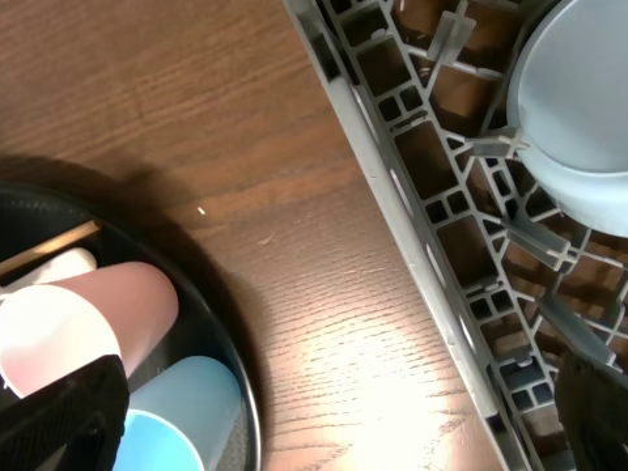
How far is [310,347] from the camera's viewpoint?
30.2cm

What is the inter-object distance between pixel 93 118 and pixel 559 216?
12.10 inches

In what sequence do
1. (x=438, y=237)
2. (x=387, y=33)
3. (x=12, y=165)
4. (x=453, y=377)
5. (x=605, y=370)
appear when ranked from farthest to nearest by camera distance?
(x=12, y=165) > (x=453, y=377) > (x=438, y=237) > (x=387, y=33) > (x=605, y=370)

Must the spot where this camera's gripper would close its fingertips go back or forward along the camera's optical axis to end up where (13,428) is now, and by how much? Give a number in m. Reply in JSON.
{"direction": "back", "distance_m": 0.029}

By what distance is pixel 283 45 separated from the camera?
0.865 ft

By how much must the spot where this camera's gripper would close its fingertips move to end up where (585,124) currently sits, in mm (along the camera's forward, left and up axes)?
(65, -102, 78)

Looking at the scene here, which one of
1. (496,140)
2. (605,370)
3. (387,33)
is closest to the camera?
(605,370)

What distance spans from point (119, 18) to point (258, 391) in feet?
0.89

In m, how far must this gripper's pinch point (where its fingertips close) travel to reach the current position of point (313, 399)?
0.23

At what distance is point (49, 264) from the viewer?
312 millimetres

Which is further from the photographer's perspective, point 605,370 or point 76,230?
point 76,230

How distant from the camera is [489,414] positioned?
0.595 ft

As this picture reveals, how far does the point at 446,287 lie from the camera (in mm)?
189

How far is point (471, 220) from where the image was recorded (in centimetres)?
25.1

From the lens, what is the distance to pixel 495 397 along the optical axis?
183mm

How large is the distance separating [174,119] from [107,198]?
0.08m

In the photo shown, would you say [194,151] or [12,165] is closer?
[194,151]

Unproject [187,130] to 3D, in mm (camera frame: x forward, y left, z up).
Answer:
(286, 83, 70)

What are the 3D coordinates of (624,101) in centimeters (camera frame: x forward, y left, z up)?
(15.0, -11.7, 5.0)

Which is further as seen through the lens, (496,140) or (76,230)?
(76,230)

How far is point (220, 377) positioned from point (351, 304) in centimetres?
10.2

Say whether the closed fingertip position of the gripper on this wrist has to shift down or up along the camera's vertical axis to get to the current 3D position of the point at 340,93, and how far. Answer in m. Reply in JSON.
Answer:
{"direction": "up", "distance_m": 0.090}

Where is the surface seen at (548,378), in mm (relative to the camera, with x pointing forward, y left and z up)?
(254, -146, -89)

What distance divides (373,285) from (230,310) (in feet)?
0.34

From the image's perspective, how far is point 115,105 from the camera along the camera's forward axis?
29.3 centimetres

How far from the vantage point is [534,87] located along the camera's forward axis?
17.8cm

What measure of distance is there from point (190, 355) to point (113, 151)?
154 millimetres
